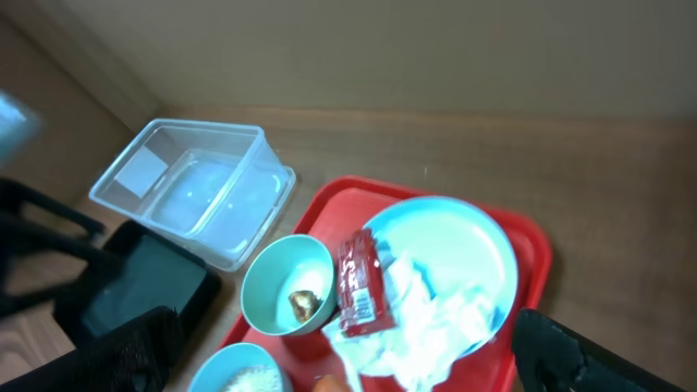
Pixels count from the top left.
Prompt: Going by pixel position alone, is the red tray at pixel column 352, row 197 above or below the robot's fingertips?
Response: above

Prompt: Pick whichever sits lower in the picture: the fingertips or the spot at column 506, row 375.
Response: the spot at column 506, row 375

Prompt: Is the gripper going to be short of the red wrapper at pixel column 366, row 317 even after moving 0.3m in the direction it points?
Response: no

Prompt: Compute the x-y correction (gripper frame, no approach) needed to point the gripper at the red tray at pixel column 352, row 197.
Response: right by 0.3in; down by 5.4in

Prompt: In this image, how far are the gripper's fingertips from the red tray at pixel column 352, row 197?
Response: 15.9in

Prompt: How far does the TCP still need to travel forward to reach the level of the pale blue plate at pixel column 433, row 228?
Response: 11.5in

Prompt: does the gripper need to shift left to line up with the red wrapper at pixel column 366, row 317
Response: no

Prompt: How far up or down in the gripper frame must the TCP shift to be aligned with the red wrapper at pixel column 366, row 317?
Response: down by 7.3in

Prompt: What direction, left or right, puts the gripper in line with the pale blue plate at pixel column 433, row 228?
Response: right

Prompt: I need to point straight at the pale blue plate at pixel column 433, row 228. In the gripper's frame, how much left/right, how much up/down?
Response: right by 4.0in; down by 5.4in

